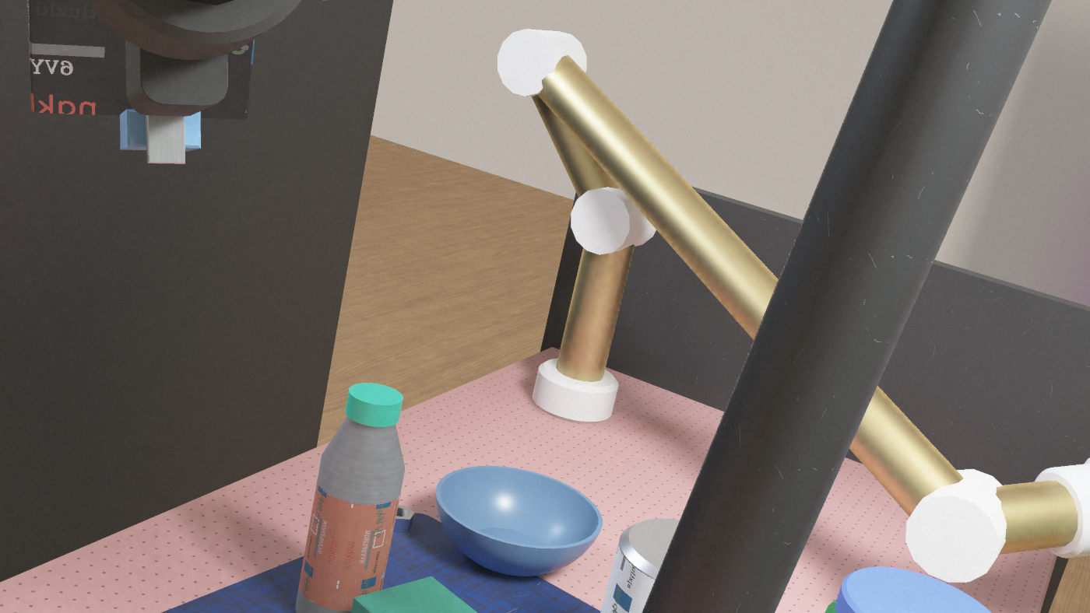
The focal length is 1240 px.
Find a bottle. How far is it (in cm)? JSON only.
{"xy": [354, 504], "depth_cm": 67.8}
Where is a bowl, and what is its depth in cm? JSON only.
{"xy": [516, 519], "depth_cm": 86.2}
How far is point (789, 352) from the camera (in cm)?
43.7
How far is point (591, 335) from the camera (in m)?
1.068
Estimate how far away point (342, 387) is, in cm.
295.9
